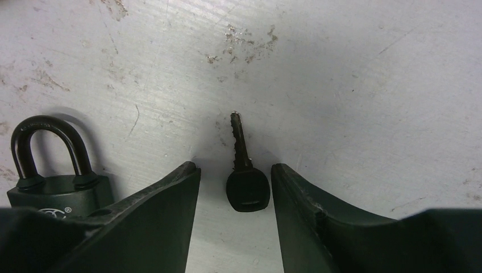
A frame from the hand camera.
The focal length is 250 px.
Prompt: If this photo were rotated 180 degrees, which side would the black padlock at [64, 195] be on, left or right?
Response: Right

Prompt: When the wrist drifts right in the image from above the black padlock at [64, 195], is it going away from or toward the small key at [248, 193]?
Response: Toward

